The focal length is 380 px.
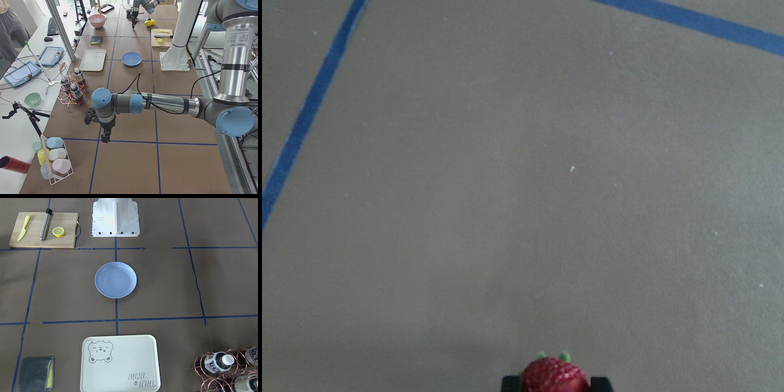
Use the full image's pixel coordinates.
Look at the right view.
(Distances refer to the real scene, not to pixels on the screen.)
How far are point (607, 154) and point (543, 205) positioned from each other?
4.1 cm

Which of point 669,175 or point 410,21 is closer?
point 669,175

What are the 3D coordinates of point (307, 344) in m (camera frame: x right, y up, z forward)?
(-0.107, -0.074, 0.186)

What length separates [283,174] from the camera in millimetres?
200

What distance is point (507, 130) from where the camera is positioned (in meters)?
0.195

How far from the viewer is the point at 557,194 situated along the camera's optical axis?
0.615 feet

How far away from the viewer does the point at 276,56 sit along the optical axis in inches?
8.33

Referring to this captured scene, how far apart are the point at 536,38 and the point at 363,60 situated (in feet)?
0.313

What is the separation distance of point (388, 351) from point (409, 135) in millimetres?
108

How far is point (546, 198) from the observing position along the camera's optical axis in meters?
0.188

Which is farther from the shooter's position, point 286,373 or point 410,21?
point 410,21

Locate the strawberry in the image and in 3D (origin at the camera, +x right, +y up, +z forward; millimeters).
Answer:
[555,377], at (12, -68, 140)

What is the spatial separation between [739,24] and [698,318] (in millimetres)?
149

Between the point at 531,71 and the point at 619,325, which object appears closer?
the point at 619,325

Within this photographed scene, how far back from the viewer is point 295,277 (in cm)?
19.1

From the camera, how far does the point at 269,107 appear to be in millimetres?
207

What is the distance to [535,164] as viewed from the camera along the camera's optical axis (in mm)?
191

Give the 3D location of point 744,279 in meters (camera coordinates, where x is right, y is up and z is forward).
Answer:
(0.103, -0.040, 0.175)
